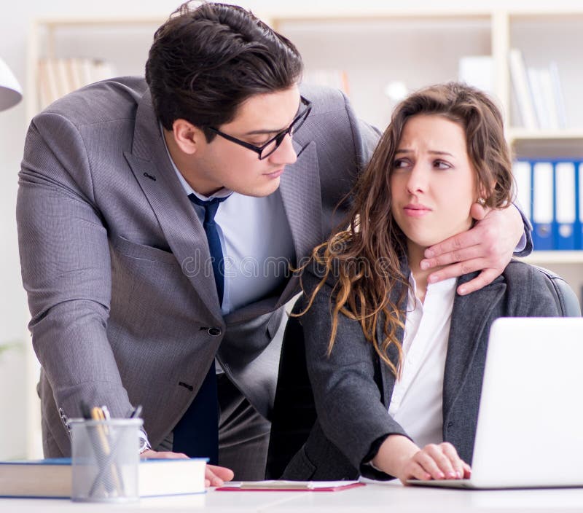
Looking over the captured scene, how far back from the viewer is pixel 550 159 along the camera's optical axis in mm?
6069

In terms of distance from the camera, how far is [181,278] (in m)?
3.28

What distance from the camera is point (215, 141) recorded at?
311 centimetres

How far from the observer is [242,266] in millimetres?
3456

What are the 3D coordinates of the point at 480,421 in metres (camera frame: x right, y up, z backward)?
(0.23, -0.20, -1.99)

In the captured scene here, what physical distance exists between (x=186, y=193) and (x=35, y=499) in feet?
4.69

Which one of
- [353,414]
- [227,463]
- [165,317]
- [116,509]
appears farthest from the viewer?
[227,463]

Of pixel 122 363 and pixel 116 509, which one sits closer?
pixel 116 509

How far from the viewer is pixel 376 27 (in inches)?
265

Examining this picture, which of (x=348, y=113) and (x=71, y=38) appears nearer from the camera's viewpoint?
(x=348, y=113)

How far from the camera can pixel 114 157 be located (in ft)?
10.2

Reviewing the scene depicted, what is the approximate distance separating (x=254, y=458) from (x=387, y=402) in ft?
3.43

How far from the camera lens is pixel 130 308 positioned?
11.0 feet

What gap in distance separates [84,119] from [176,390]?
0.65 metres

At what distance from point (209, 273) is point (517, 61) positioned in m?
3.21

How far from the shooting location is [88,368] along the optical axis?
8.53 feet

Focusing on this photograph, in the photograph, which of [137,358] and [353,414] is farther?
[137,358]

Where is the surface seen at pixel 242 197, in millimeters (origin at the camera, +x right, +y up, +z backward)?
(-105, 125, -3528)

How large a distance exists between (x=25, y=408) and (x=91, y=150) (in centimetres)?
400

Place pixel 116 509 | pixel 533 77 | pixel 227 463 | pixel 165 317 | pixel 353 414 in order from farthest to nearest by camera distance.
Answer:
pixel 533 77 → pixel 227 463 → pixel 165 317 → pixel 353 414 → pixel 116 509

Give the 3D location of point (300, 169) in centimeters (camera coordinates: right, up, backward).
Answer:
(2, 18, -345)

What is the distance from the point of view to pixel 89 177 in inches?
119

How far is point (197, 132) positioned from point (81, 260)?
1.36 ft
